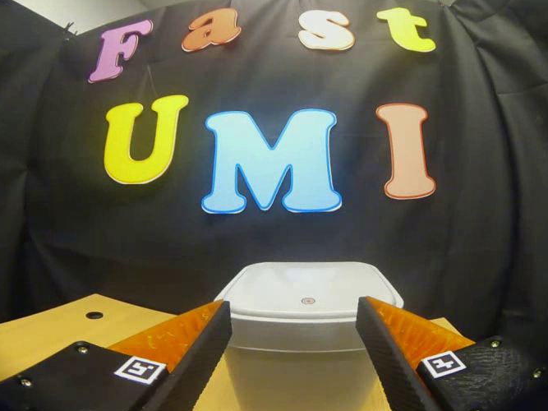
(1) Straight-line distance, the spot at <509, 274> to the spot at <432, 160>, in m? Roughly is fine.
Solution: Approximately 0.52 meters.
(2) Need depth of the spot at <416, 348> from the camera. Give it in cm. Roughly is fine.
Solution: Approximately 8 centimeters.
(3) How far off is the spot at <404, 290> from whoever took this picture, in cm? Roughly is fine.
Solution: Approximately 64 centimeters.
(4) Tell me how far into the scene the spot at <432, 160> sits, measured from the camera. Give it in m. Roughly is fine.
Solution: Approximately 0.64 meters.
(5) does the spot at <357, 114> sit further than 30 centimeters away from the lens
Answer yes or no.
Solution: Yes.
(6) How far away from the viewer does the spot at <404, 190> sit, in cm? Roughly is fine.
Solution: Approximately 64 centimeters.
